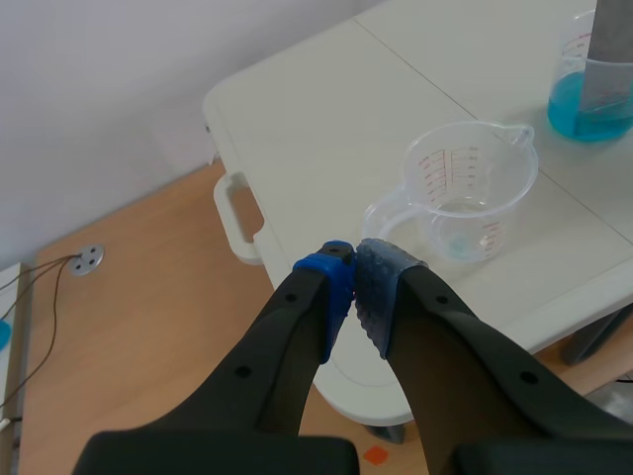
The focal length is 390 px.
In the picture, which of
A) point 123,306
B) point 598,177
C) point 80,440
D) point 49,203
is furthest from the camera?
point 49,203

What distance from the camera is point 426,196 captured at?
0.331m

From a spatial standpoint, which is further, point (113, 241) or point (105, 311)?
point (113, 241)

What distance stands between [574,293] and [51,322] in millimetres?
783

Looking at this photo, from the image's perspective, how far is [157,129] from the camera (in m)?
0.744

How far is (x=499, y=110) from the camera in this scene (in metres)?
0.414

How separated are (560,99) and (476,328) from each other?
1.224 feet

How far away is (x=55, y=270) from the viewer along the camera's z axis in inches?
29.91

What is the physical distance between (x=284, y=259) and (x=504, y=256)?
193mm

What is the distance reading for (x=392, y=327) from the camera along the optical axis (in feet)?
0.303

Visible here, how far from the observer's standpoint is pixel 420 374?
0.080 m

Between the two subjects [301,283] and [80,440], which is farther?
[80,440]

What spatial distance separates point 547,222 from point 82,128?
0.736 meters

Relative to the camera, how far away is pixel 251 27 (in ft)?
2.254

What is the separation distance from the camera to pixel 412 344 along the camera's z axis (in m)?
0.082

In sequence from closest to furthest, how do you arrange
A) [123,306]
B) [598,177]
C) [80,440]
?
[598,177] → [80,440] → [123,306]

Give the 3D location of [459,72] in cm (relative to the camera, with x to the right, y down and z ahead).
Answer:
(16.8, -20.7, 46.5)

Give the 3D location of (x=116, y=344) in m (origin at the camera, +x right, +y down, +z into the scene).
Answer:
(-0.328, 0.161, 0.622)

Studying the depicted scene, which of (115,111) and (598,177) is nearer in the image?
(598,177)

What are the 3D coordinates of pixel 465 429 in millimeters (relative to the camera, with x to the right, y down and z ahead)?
(24, 31, 64)

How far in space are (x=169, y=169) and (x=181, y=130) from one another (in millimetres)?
95

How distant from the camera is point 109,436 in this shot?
39mm

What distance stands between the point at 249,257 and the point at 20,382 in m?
0.528
